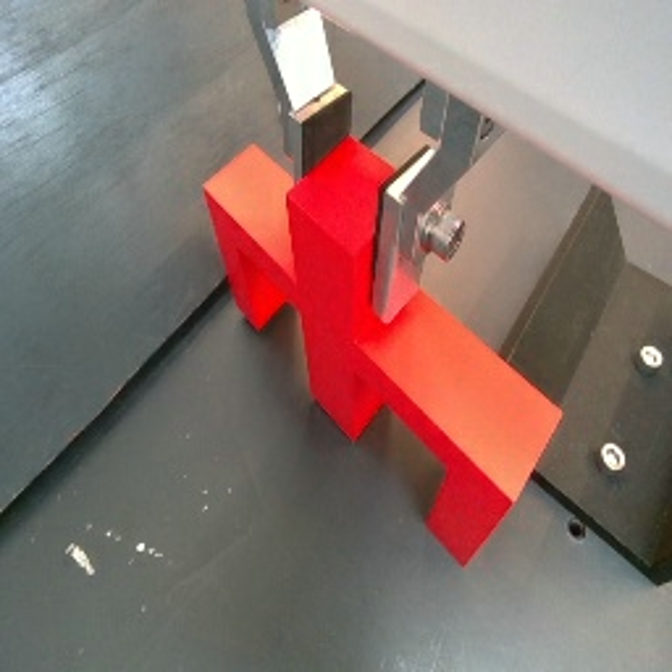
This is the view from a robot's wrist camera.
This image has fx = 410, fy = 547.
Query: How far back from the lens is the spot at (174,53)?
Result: That's 23.3 cm.
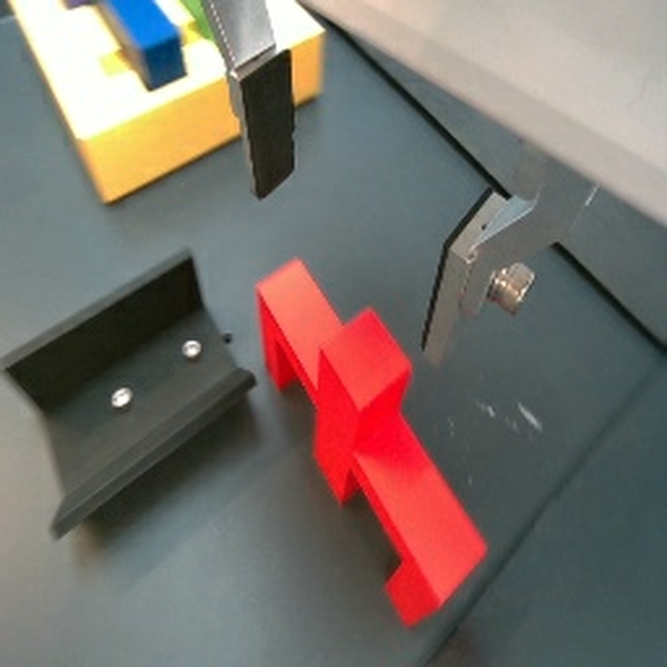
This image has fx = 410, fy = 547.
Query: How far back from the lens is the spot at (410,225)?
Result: That's 36.2 cm.
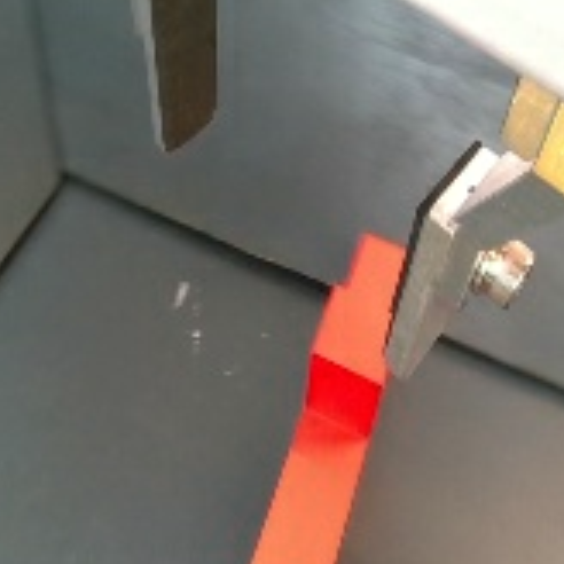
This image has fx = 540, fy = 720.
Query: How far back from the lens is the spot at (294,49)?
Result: That's 36.2 cm.
